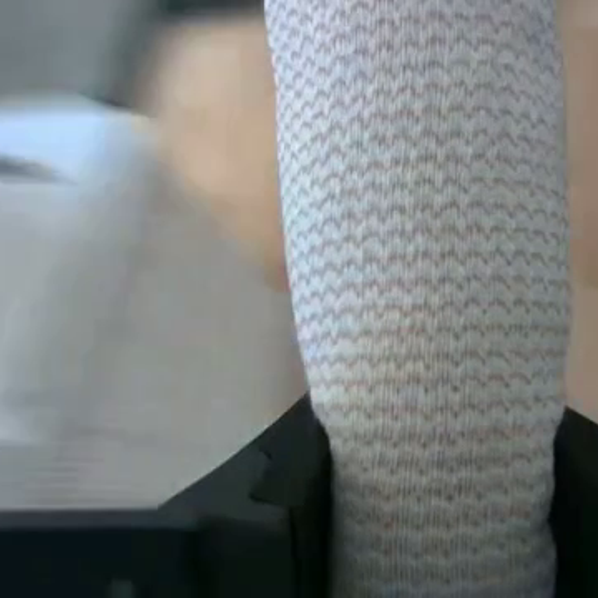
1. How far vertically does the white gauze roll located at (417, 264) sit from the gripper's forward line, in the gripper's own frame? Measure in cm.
Around 3.6 cm up, I think.
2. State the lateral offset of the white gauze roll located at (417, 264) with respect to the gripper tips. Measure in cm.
That's 0.4 cm to the left.
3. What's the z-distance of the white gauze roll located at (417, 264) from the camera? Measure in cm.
Around 7.2 cm.
